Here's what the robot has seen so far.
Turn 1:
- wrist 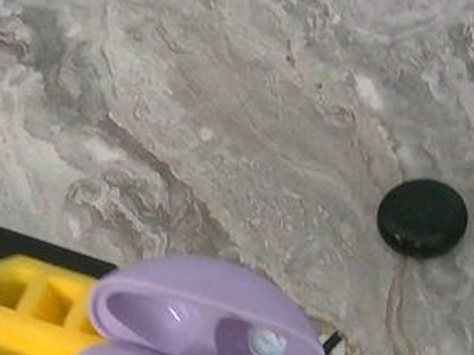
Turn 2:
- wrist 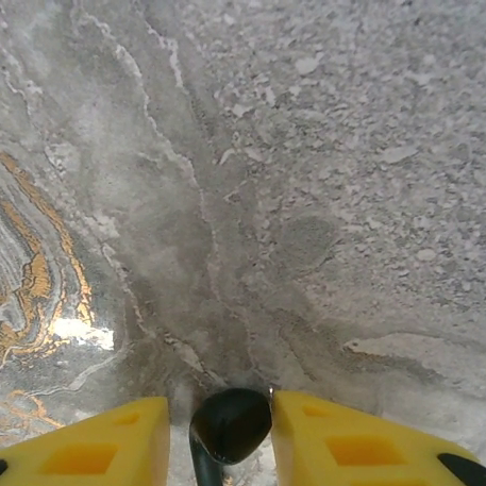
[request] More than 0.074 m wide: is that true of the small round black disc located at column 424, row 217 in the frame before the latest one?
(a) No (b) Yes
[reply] a
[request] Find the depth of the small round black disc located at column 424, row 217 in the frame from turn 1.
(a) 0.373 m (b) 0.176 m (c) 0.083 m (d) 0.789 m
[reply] a
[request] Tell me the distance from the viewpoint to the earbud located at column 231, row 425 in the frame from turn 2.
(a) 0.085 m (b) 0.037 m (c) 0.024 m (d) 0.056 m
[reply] a
